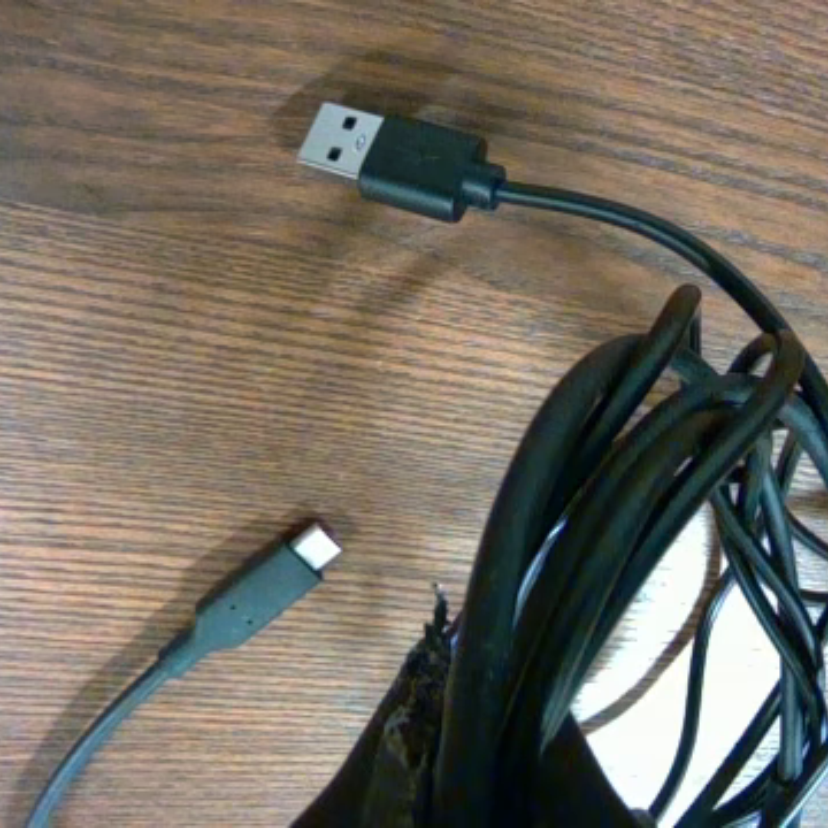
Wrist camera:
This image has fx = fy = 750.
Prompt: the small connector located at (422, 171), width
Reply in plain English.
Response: Just about 15 mm.

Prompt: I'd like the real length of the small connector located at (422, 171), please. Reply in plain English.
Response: Maybe 34 mm.

